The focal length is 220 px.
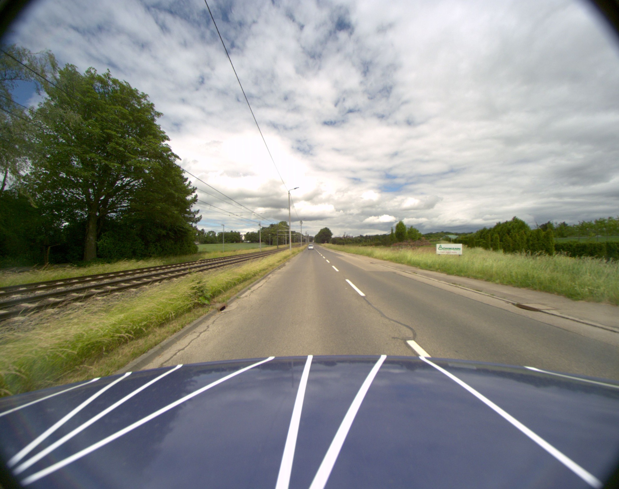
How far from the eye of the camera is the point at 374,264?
1745 centimetres

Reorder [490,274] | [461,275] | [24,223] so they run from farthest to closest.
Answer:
[24,223], [461,275], [490,274]

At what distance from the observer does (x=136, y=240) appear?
24.9 meters

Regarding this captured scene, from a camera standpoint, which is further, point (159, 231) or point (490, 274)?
point (159, 231)

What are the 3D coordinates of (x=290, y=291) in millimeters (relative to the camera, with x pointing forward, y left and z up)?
(7934, 738, -1625)

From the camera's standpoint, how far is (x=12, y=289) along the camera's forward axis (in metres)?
10.1

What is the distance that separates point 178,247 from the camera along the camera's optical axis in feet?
106

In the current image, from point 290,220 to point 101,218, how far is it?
19786mm

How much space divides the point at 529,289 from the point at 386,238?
2892 inches

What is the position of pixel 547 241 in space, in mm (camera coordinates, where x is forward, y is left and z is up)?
(14768, -16104, 357)

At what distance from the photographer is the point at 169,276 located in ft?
42.6

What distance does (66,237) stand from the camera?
21546 mm

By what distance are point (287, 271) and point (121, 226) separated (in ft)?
69.1

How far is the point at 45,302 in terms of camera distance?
7100 mm

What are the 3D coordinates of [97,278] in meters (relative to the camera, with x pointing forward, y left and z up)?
(12.12, 11.90, -1.75)

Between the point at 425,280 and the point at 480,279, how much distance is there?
1.98 meters

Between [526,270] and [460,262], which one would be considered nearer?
[526,270]

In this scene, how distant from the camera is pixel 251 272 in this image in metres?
8.90

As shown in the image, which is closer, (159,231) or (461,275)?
(461,275)

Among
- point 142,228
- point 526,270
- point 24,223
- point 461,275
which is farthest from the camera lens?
point 142,228

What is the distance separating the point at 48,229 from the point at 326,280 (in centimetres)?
2307

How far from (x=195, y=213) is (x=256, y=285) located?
36.0 metres

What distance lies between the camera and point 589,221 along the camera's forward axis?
74.5 feet
